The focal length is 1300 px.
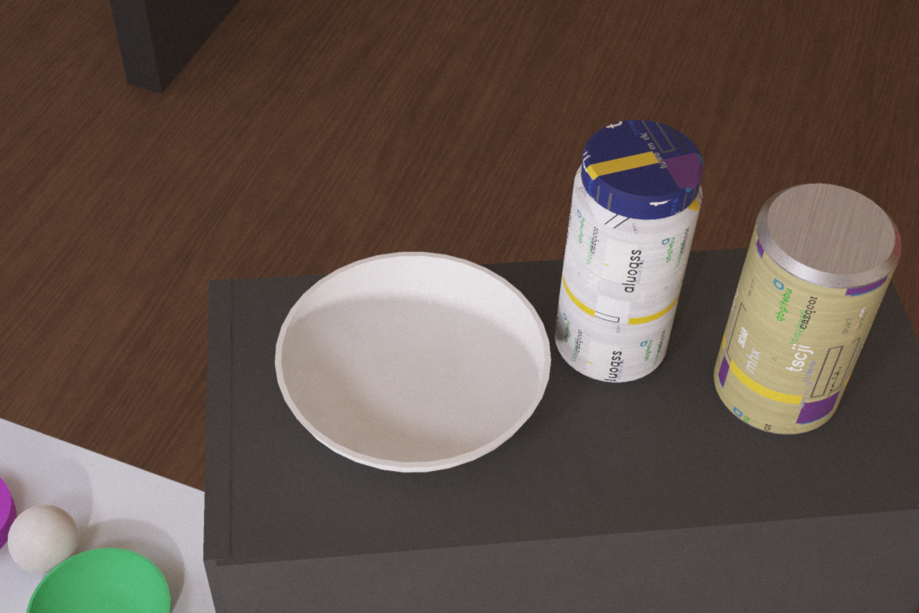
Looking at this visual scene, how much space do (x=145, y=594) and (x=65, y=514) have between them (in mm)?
111

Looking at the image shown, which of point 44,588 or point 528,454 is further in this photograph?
point 44,588

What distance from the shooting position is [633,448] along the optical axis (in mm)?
661

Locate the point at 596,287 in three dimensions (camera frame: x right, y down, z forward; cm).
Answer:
(6.7, -0.9, 63.1)

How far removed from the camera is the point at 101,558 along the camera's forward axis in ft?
4.151

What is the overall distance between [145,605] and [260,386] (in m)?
0.657

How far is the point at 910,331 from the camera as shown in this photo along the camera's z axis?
2.349 ft

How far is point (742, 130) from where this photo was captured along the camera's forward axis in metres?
2.732

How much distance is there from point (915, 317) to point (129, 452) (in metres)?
1.429

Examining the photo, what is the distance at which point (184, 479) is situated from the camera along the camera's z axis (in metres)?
2.133

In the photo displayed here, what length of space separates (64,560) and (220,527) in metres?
0.697

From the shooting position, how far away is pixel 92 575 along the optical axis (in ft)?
4.156

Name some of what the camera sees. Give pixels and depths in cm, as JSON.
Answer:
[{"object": "bowl", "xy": [413, 361], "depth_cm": 68.9}, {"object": "ball", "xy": [42, 538], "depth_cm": 123.9}]

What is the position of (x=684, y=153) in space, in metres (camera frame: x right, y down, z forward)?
(0.104, -0.071, 0.603)

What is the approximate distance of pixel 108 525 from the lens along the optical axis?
4.333 ft

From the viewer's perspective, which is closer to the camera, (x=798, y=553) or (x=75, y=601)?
(x=798, y=553)

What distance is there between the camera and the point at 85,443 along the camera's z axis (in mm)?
2174

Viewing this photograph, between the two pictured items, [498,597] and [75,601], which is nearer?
[498,597]
